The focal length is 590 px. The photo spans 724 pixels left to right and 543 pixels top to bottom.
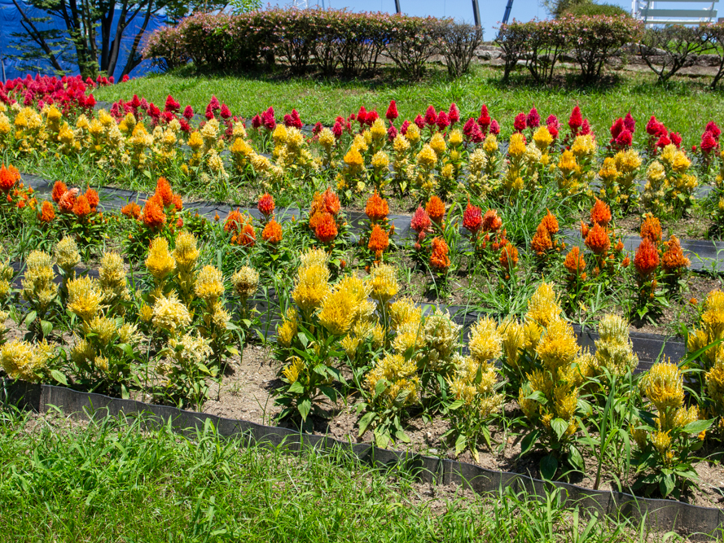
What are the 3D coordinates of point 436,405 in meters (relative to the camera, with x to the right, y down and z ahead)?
(0.34, 0.61, 2.67)

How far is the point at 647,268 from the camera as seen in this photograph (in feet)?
10.2

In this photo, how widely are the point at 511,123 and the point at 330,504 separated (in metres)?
7.14

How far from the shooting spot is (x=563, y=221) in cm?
426

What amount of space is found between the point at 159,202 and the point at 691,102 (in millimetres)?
8866

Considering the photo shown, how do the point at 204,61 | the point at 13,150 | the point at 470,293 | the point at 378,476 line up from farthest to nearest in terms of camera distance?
the point at 204,61
the point at 13,150
the point at 470,293
the point at 378,476

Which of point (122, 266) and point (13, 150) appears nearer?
point (122, 266)

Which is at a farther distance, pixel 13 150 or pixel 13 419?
pixel 13 150

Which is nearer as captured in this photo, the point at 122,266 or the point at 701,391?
the point at 701,391

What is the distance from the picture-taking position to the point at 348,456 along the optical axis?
2.39m

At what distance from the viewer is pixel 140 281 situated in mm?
3740

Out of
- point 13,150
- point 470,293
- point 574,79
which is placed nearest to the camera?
point 470,293

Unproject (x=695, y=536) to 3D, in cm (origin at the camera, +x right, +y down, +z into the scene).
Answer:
(117, 92, 203)

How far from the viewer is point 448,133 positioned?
20.4 ft

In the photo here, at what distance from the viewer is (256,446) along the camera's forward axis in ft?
7.75

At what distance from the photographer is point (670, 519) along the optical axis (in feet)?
6.73

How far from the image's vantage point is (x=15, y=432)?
2510 mm

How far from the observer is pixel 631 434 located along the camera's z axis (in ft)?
7.26

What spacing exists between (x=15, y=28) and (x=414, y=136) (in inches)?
737

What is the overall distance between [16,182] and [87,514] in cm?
341

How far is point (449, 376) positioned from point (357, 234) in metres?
1.73

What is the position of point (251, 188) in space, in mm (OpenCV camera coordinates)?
(-1027, -772, 5480)

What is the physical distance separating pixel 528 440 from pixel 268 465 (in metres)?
1.03
